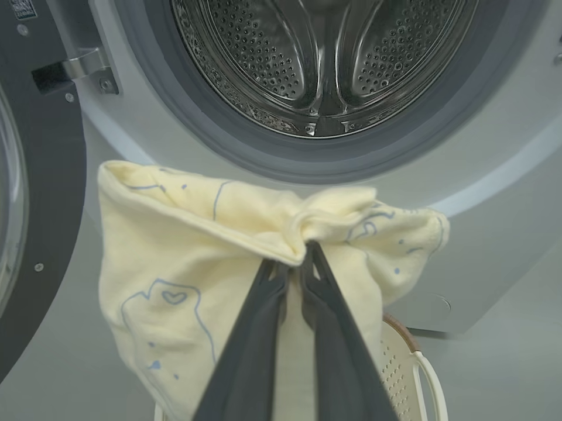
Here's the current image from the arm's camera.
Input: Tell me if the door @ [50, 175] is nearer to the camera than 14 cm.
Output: nope
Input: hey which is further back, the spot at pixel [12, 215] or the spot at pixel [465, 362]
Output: the spot at pixel [465, 362]
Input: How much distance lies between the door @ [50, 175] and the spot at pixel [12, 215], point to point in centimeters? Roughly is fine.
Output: 10 cm
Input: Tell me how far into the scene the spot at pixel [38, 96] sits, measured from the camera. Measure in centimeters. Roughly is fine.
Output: 22 cm
